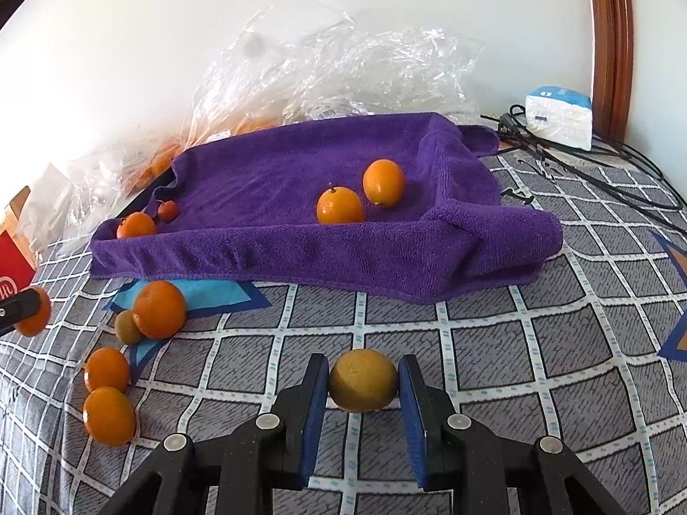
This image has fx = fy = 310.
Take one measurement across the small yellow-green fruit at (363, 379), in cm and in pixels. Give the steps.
Actual span ≈ 2.5 cm
Opposite edges: (363, 348), (363, 412)
Span in pixels = 412 - 348 = 64 px
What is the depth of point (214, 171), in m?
0.336
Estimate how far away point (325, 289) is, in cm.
17.9
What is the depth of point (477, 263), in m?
0.148
